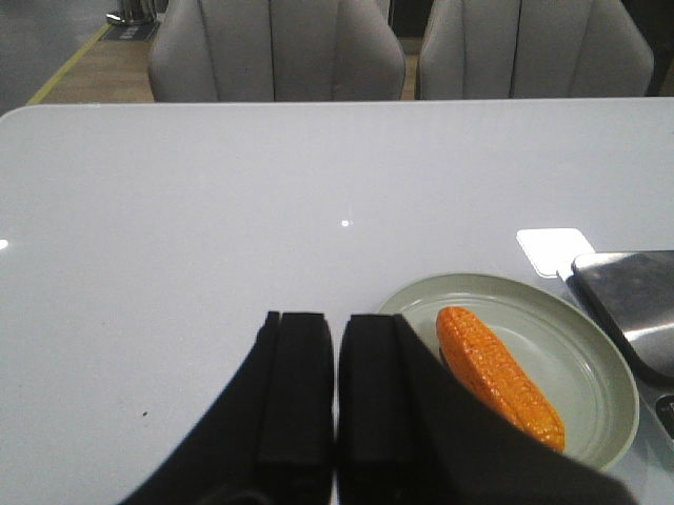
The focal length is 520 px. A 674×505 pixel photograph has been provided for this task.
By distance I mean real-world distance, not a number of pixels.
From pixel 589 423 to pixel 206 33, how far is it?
3.081 ft

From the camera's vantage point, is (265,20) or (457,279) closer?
(457,279)

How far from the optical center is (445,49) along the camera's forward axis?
3.500 ft

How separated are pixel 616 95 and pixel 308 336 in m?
1.191

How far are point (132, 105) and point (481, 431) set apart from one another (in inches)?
32.94

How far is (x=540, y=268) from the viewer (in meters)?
0.524

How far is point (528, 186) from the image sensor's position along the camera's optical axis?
25.71 inches

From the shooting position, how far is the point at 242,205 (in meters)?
0.601

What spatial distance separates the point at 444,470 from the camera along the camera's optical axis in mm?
64

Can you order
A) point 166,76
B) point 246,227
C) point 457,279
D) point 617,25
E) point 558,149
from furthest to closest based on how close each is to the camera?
1. point 617,25
2. point 166,76
3. point 558,149
4. point 246,227
5. point 457,279

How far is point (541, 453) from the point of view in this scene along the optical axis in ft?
0.222

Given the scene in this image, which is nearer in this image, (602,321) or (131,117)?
(602,321)

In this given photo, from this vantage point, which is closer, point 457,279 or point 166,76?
point 457,279

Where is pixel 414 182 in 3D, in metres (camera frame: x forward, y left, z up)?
(0.655, -0.097, 0.059)

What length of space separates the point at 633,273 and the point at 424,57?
702 mm

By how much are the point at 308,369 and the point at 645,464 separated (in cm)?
36.8

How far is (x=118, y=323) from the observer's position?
0.451 meters

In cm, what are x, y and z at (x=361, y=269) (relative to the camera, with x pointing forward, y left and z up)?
(51.4, -2.4, -4.0)

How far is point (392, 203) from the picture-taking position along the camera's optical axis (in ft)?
2.013

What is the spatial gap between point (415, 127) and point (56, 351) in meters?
0.558

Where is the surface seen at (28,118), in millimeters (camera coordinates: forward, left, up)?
(760, 450, 162)

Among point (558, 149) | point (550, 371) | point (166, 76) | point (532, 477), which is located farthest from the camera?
point (166, 76)

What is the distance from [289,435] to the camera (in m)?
0.075
